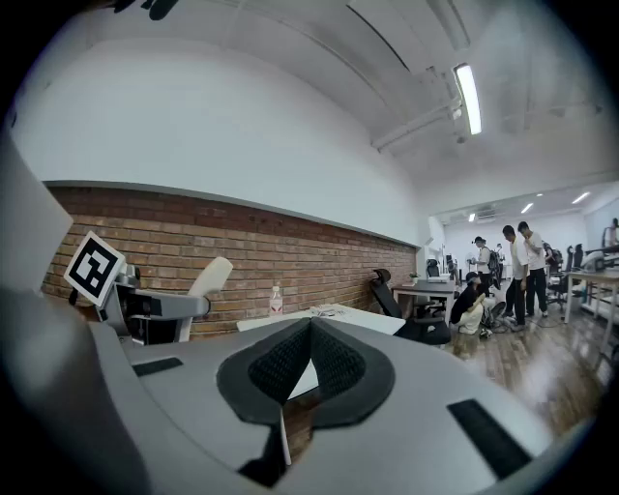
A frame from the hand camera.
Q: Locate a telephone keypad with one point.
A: Not in view.
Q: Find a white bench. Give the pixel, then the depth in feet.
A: (363, 320), 3 feet
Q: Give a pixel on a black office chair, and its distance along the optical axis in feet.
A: (387, 291), 5 feet
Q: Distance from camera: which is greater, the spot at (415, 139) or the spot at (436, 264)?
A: The spot at (436, 264).
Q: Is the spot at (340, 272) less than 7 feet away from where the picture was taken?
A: Yes.
